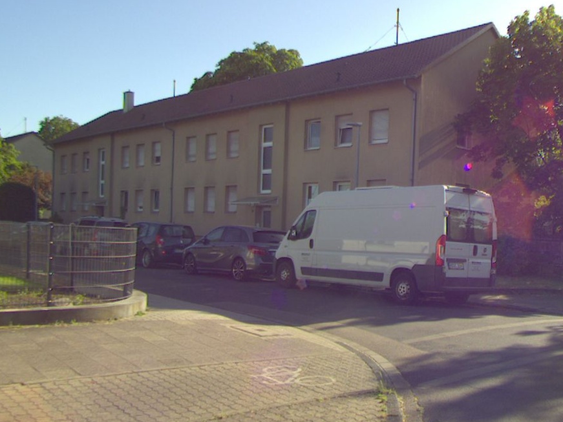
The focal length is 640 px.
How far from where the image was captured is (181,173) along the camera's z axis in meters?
37.3

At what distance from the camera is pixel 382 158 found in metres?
25.6

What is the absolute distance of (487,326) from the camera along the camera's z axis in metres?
9.87

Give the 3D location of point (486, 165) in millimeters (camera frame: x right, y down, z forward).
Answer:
(8831, -1890, 26995)

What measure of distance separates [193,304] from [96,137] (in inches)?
1414

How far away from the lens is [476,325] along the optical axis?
9907 mm

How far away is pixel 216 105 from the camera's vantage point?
35.2m

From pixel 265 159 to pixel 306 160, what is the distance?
10.9ft

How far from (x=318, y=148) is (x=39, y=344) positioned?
72.2ft

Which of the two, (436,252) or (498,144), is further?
(498,144)

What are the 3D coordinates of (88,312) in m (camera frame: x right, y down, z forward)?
(-2.57, 1.32, 8.90)

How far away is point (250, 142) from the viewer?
32.0m

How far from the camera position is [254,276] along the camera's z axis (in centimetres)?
2065

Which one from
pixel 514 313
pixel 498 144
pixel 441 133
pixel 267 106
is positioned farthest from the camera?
pixel 267 106

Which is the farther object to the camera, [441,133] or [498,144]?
[441,133]

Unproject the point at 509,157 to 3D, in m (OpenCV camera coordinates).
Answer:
(10.32, -2.34, 28.23)

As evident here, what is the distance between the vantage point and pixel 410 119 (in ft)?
80.5

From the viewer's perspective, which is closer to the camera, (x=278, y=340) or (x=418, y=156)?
(x=278, y=340)

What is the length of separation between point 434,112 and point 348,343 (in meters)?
17.7

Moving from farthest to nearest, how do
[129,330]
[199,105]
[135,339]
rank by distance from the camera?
[199,105] > [129,330] > [135,339]

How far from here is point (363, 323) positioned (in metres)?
10.3

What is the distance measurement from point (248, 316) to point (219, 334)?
2.08 meters

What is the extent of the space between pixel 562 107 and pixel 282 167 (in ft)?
43.7
